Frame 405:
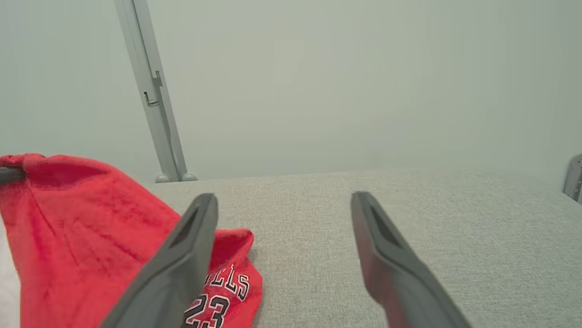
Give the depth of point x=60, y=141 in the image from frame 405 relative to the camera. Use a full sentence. The camera is separated from point x=60, y=141 in the image from frame 405 by 31.4 inches.
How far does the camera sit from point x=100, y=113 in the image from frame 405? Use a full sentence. Looking through the camera, point x=100, y=113 in the image from frame 405 is about 30.3 inches away.
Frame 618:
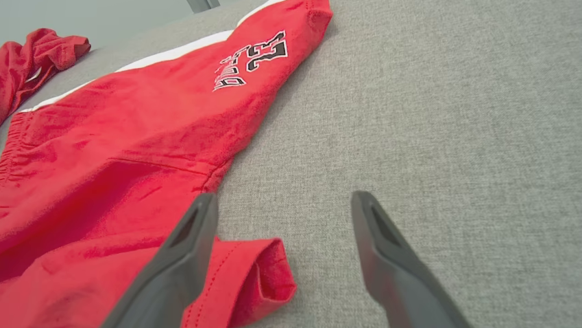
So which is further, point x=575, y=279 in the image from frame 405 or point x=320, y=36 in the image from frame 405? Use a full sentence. Comparing point x=320, y=36 in the image from frame 405 and point x=575, y=279 in the image from frame 405, the more distant object is point x=320, y=36 in the image from frame 405.
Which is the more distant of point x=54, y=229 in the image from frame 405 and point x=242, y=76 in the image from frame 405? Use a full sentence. For point x=54, y=229 in the image from frame 405 versus point x=242, y=76 in the image from frame 405, the deeper object is point x=242, y=76 in the image from frame 405.
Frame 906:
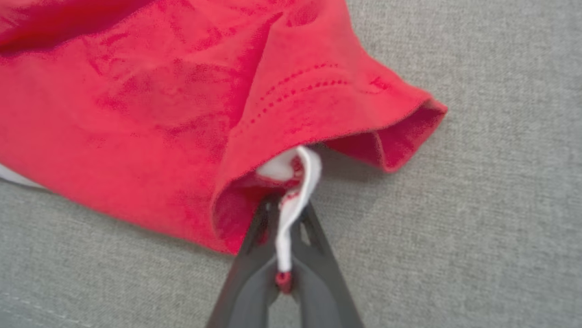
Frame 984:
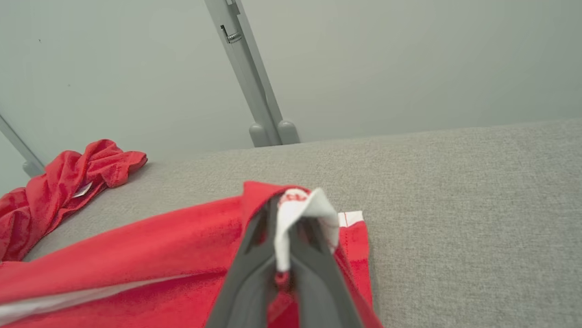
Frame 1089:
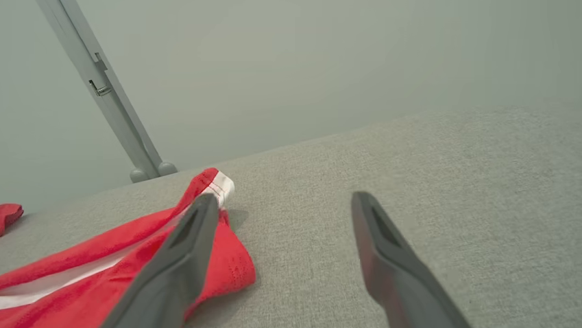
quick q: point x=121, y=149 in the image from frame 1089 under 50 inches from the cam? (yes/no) yes
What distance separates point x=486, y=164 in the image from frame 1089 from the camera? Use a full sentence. Relative to the camera, point x=486, y=164 in the image from frame 1089 sits at a depth of 10.9 inches.
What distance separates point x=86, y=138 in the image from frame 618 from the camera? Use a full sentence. The camera sees point x=86, y=138 in the image from frame 618 at a depth of 10.0 inches.
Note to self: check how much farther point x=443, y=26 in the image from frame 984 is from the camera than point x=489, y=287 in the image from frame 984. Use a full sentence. Point x=443, y=26 in the image from frame 984 is farther from the camera than point x=489, y=287 in the image from frame 984 by 12.8 inches.
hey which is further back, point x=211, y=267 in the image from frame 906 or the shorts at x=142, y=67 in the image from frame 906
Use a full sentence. Of point x=211, y=267 in the image from frame 906 and the shorts at x=142, y=67 in the image from frame 906, the one with the larger depth is the shorts at x=142, y=67 in the image from frame 906.
